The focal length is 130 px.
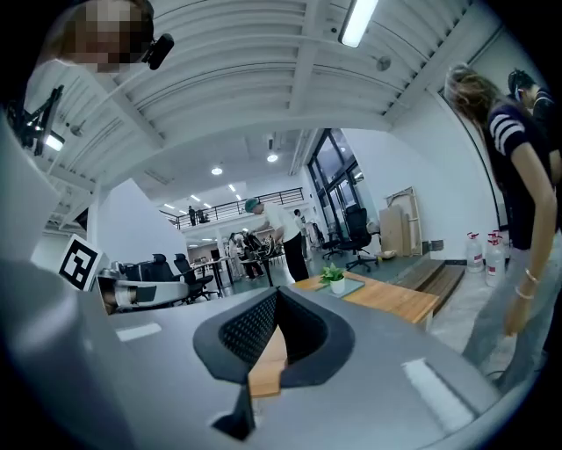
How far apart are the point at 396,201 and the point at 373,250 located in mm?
1153

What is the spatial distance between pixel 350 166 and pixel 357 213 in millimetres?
2054

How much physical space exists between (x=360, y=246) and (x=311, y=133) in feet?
15.413

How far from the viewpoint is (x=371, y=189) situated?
9.199 feet

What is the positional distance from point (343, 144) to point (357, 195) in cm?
173.5

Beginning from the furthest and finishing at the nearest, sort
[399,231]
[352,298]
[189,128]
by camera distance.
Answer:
[399,231] → [189,128] → [352,298]

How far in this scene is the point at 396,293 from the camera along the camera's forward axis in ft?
1.696

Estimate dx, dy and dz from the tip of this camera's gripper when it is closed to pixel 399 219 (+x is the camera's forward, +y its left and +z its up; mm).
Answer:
(1970, -2306, 125)

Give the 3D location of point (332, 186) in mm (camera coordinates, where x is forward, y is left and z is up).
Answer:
(5030, -2069, 1455)

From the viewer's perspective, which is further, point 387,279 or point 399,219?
point 399,219

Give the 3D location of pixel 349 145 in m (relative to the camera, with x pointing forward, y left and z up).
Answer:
(3.069, -1.878, 2.108)

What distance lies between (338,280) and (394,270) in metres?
1.699

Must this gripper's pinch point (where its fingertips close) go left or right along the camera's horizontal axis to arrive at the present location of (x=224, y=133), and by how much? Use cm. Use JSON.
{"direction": "left", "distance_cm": 70.2}

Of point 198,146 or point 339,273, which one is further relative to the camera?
point 198,146

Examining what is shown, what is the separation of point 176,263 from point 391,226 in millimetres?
4545

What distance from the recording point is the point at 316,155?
5.662 metres

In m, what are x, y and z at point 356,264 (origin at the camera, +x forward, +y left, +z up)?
(2.205, -1.393, -0.779)

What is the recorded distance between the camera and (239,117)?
4.521ft

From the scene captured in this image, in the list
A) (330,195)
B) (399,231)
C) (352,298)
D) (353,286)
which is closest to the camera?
(352,298)

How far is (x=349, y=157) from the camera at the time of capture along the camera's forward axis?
3541 millimetres

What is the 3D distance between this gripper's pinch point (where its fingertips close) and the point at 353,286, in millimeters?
944

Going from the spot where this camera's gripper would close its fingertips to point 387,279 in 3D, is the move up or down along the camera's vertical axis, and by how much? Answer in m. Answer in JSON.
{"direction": "down", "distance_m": 0.742}

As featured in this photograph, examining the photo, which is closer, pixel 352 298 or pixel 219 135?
pixel 352 298

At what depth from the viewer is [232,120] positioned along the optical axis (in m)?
1.368

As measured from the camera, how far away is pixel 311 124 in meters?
1.611

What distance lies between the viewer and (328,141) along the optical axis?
14.468ft

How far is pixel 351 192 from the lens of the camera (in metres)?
4.006
